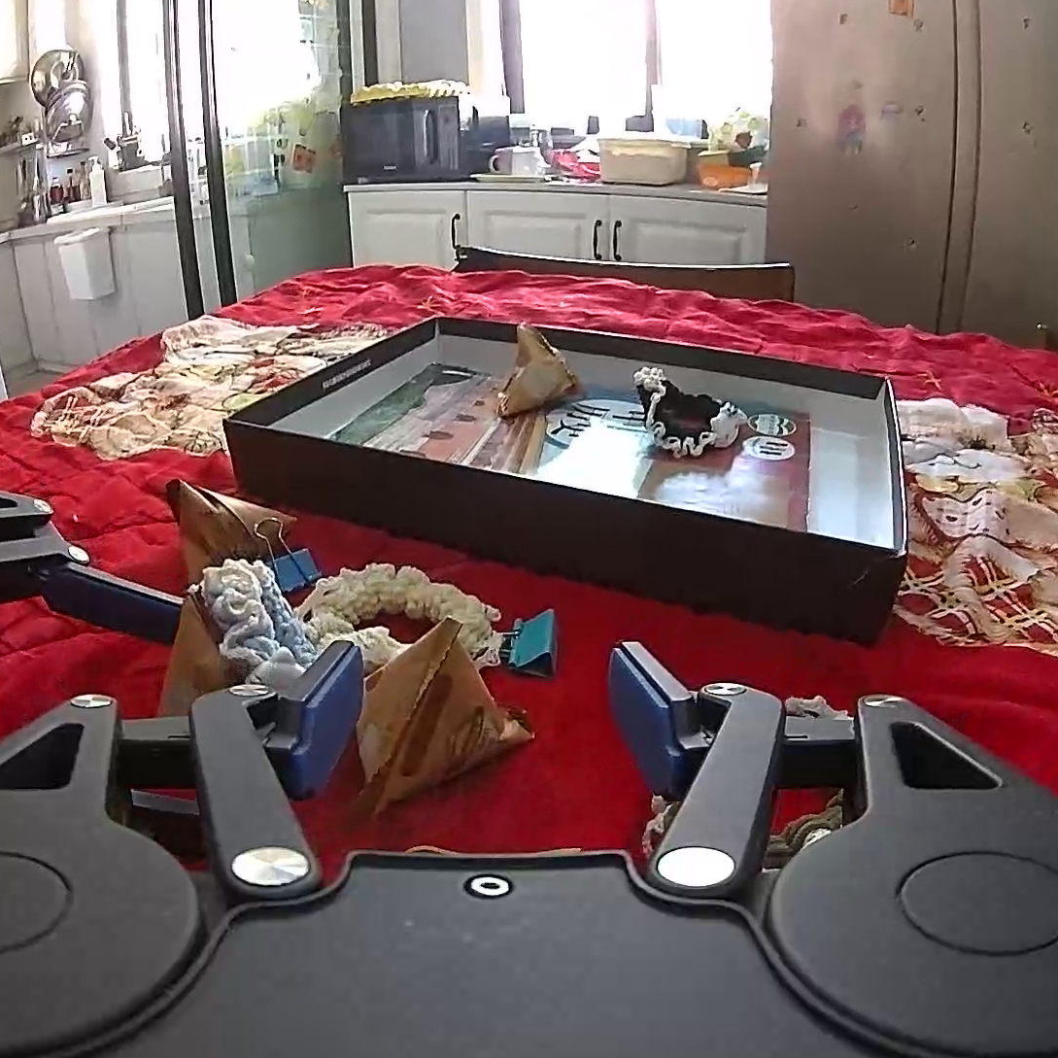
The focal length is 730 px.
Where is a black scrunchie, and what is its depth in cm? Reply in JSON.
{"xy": [691, 419], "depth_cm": 38.3}
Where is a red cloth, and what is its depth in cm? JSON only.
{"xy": [1044, 719], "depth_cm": 18.9}
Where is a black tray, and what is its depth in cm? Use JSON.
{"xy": [569, 530], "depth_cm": 28.2}
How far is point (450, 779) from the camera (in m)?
0.20
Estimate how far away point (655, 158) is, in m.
1.84
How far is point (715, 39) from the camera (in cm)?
189.6
